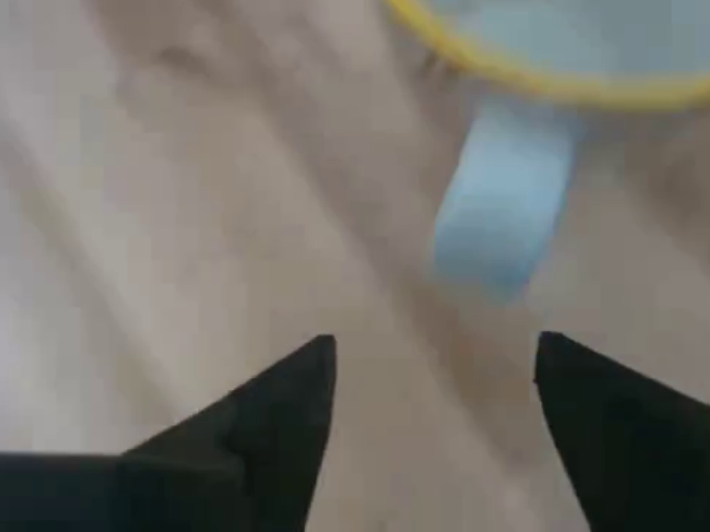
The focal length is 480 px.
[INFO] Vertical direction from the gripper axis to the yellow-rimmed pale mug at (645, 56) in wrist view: up
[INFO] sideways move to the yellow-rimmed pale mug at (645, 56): right by 7 centimeters
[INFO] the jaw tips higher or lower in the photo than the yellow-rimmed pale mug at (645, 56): lower
